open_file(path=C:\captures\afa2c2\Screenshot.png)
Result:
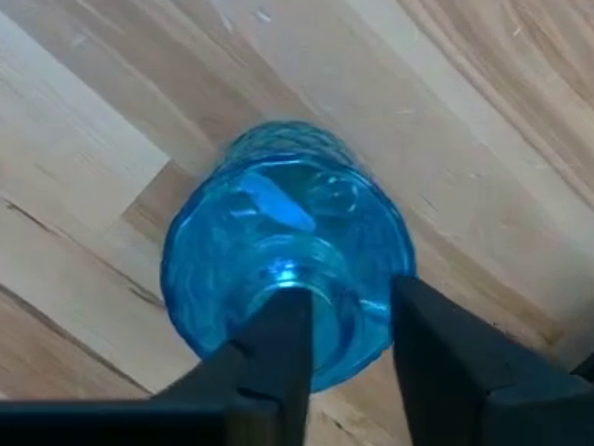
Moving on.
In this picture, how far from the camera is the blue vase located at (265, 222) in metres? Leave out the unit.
0.116
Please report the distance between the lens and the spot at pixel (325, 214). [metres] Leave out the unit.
0.116
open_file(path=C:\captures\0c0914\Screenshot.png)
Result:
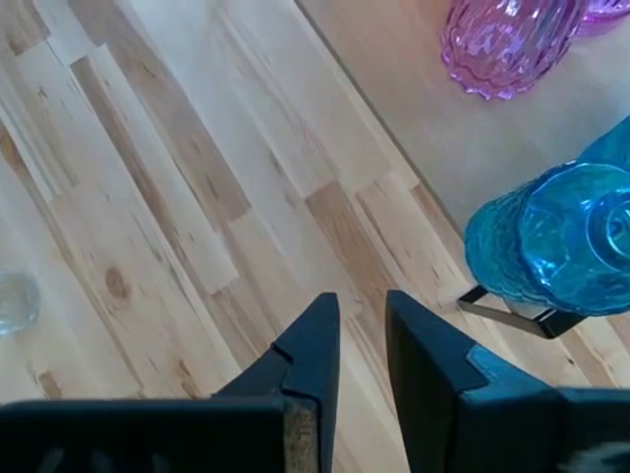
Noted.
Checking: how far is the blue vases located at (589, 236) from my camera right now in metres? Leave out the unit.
0.145
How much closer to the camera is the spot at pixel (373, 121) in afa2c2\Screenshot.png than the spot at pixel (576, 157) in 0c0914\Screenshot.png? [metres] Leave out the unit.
0.055
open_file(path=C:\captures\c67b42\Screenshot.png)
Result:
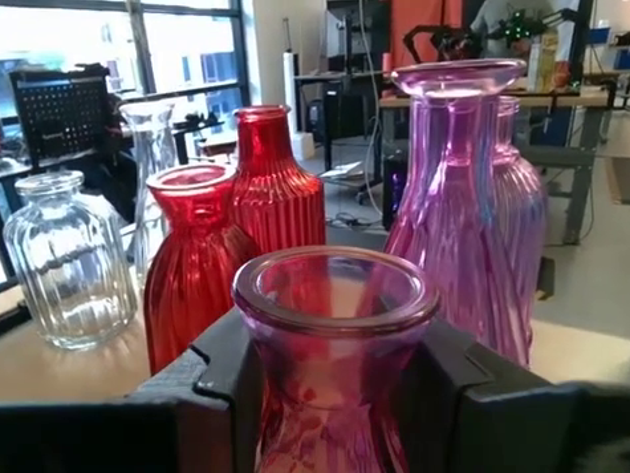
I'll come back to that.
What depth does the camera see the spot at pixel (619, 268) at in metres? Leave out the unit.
2.376
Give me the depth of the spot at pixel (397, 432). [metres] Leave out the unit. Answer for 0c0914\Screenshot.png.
0.385
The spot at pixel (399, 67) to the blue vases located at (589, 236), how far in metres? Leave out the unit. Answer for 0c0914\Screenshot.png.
0.163
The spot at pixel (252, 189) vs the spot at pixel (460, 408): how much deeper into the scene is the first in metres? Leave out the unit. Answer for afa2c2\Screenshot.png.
0.048
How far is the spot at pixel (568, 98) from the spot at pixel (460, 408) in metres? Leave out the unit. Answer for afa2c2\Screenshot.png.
0.167
